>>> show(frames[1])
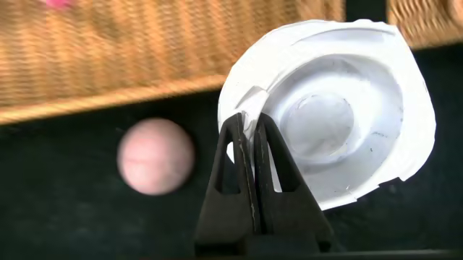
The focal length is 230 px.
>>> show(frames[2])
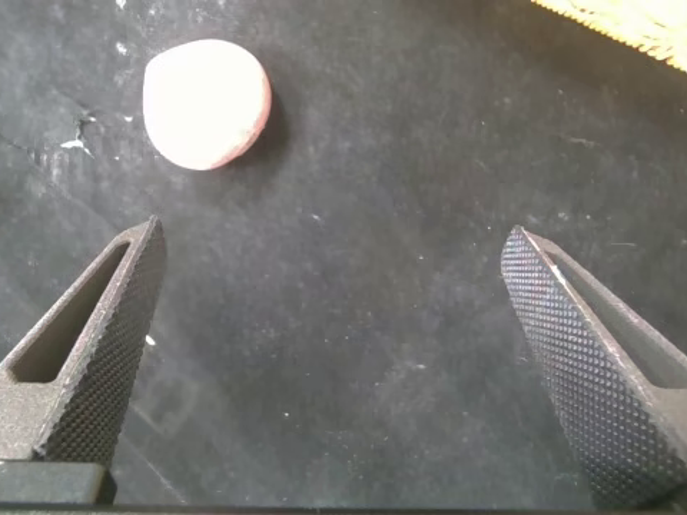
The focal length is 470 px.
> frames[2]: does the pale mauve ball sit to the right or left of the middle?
Left.
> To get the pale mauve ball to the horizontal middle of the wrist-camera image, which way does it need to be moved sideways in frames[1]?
Right.
